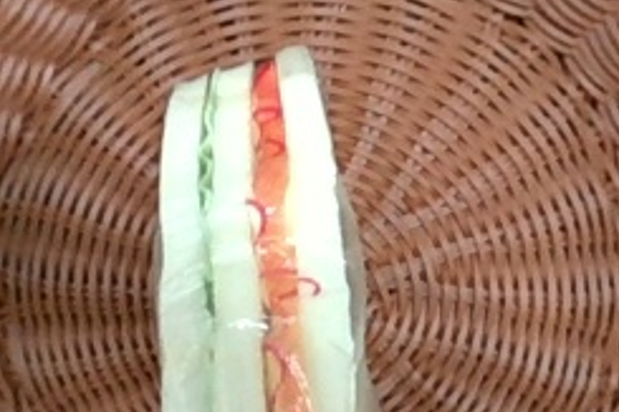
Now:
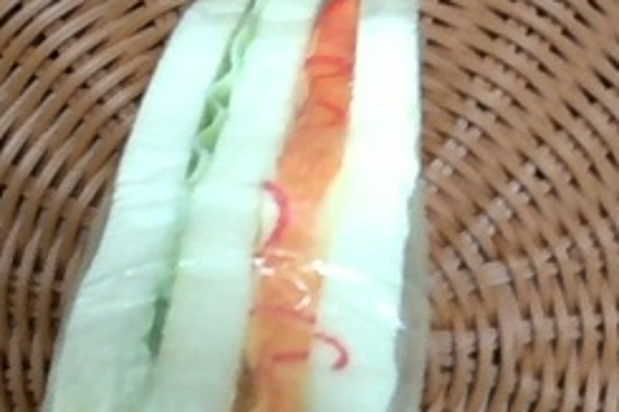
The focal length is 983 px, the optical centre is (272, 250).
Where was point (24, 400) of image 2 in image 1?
[124, 369]
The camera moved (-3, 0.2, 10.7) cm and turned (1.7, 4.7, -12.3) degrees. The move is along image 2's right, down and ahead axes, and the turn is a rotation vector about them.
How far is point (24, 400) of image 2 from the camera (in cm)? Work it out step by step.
Match in image 1: (124, 369)
Lens distortion: small
With the camera's turn undone = (124, 369) rotated by (-1.7, -4.7, 12.3) degrees = (14, 357)
Disparity in y = 357 - 400 = -43 px
Pixels from centre = 357 - 250 = 107 px
Depth = (focal length × move down - pixels from centre × move ahead) / disparity = (983 × 0.2 - 107 × 10.7) / (-43) = (196.6 - 1144.9) / (-43) = -948.3 / (-43) = 22.1 cm
